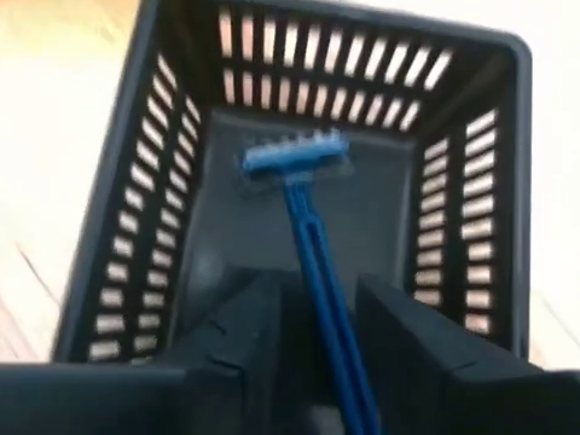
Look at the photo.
Is rightward gripper motion going to take it away from the black bin @ (148, 243)? Yes or no? -> Yes.
Which side of the image would the black bin @ (148, 243) move toward on its way to the blue razor @ (303, 218), the left or the right? -> right
Would the fingertips overshoot the blue razor @ (303, 218) if the gripper advanced 87 mm? Yes or no? -> Yes.
